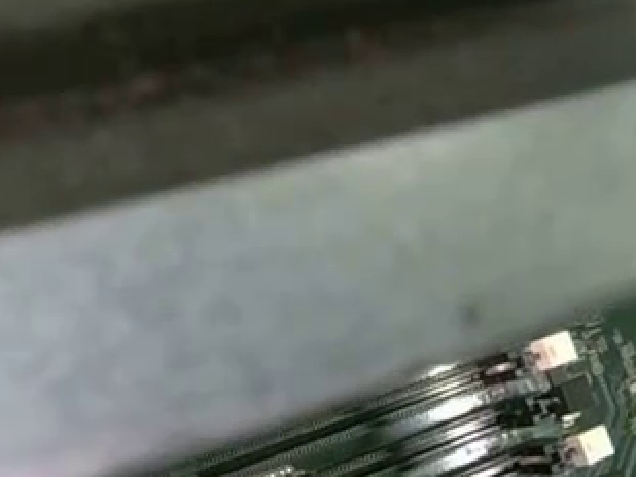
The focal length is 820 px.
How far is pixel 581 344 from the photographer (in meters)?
0.19

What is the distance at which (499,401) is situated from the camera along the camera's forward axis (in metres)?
0.18

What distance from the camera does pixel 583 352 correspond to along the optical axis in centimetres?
18.9

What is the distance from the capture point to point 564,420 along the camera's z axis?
16.8cm

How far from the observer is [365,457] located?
17.0cm

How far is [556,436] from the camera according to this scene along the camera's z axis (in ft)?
0.55

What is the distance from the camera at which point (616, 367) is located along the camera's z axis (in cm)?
18.9

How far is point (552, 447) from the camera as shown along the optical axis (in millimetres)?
169
